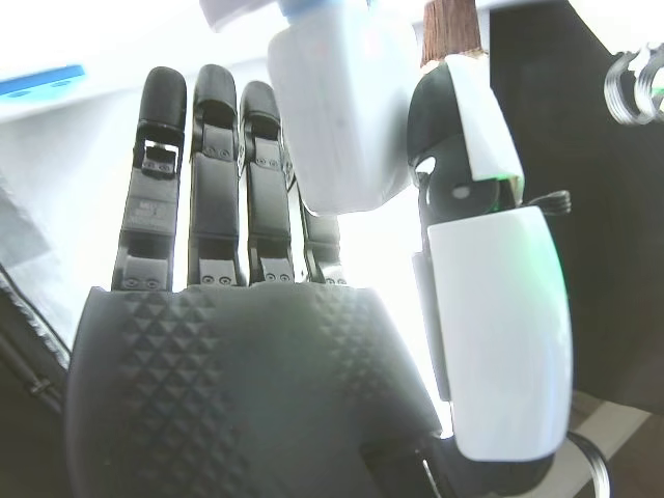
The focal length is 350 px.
(1) Along the viewing direction, how far away is pixel (60,250)?
Solution: Looking through the camera, pixel (60,250) is about 381 mm away.
(2) Estimate the distance from the camera to pixel (5,279).
Solution: From where the picture was taken, pixel (5,279) is about 362 mm away.
(3) From this vantage point, how far off is pixel (80,244)?
Solution: Pixel (80,244) sits 391 mm from the camera.
(4) How far does pixel (15,193) lie from the point of view of this shot?
Solution: The z-distance from the camera to pixel (15,193) is 341 mm.
(5) Estimate the distance from the camera to pixel (26,249).
Solution: In this image, the depth of pixel (26,249) is roughly 364 mm.
(6) Depth of pixel (35,297) from the viewer?
Solution: The estimated depth of pixel (35,297) from the camera is 383 mm.
(7) So how far is pixel (80,244) from pixel (26,249)?
Solution: Pixel (26,249) lies at a distance from pixel (80,244) of about 50 mm.
